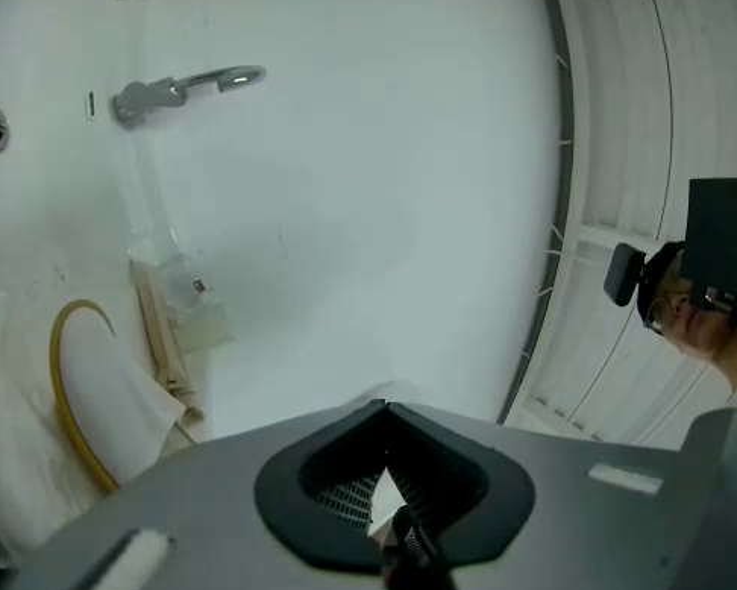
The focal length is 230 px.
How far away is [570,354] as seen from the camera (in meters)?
1.52

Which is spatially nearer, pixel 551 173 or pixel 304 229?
pixel 304 229

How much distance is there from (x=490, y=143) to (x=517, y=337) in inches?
57.03

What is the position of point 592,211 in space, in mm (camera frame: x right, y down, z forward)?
(1466, -558, 1064)

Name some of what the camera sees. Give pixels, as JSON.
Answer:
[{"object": "slipper", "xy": [105, 401]}, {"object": "clear plastic packet", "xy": [181, 288]}, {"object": "faucet", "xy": [181, 91]}]

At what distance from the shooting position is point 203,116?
32.6 centimetres

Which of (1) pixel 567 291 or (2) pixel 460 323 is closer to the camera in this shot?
(2) pixel 460 323

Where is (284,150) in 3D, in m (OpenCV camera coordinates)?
(-0.185, -0.309, 0.433)

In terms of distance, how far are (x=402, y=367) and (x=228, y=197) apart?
0.82 metres

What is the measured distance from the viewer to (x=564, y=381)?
1626mm

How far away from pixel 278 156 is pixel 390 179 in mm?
294

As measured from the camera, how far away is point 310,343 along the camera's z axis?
0.65 metres

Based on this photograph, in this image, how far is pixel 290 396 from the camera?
67.6cm

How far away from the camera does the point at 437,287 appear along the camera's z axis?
0.84 m

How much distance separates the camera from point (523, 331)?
63.29 inches

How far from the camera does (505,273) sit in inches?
42.98

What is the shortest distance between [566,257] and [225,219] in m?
1.87

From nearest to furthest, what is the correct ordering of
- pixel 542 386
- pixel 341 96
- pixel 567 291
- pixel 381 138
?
pixel 341 96 → pixel 381 138 → pixel 567 291 → pixel 542 386
